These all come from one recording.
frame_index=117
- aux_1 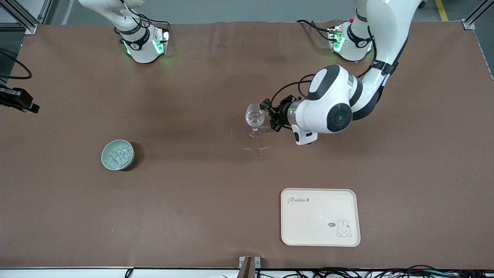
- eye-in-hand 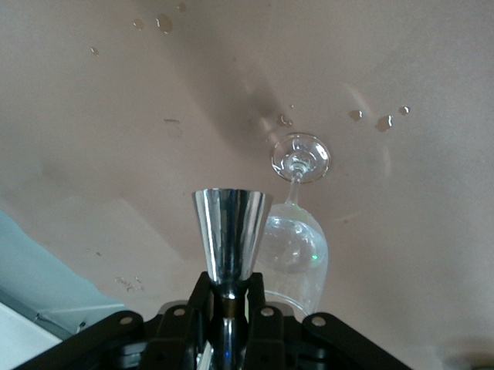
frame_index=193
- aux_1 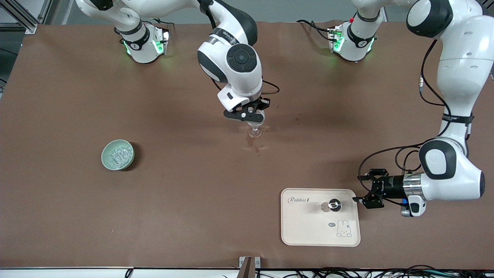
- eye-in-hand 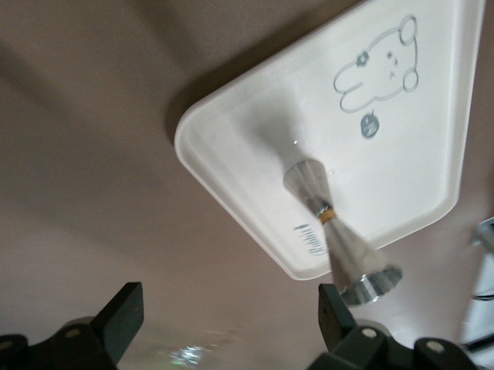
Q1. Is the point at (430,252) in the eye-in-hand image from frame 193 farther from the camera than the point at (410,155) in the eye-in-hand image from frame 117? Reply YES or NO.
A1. YES

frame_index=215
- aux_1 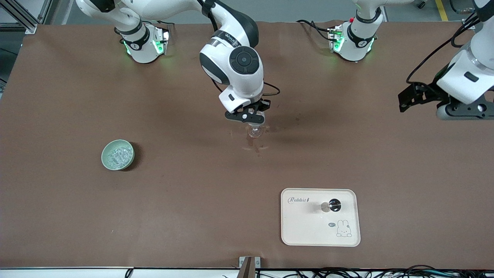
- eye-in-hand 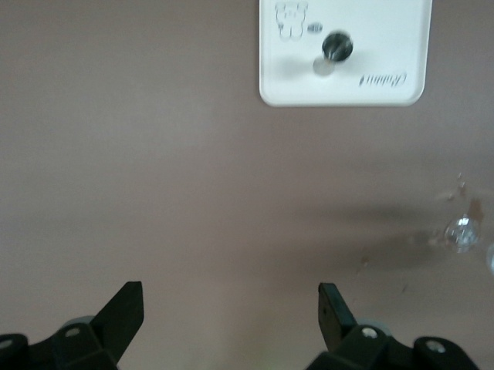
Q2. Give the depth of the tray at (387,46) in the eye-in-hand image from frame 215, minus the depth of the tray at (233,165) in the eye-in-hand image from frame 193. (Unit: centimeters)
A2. 30 centimeters

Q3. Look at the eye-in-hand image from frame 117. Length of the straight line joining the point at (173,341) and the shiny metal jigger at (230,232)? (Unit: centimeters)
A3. 5 centimeters

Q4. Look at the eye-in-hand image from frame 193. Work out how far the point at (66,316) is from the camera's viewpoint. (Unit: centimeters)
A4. 35 centimeters

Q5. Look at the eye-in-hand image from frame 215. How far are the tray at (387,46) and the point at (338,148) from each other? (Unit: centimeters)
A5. 21 centimeters

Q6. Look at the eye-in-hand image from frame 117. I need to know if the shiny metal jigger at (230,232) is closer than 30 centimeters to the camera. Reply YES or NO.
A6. YES

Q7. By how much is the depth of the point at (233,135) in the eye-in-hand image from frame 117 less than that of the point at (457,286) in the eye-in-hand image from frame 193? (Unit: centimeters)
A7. 29 centimeters

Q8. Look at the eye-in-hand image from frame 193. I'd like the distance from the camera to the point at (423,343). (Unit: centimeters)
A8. 10 centimeters

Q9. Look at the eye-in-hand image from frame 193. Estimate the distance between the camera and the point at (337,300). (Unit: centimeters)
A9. 13 centimeters

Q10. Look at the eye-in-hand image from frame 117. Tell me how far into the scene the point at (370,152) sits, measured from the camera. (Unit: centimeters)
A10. 32 centimeters

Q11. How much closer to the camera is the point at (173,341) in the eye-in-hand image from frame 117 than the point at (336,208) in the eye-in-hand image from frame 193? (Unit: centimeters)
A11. 23 centimeters

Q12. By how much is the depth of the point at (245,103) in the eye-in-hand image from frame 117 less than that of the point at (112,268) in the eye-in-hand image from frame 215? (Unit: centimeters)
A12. 33 centimeters

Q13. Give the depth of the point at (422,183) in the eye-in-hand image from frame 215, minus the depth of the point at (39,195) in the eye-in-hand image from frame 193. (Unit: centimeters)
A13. 37 centimeters

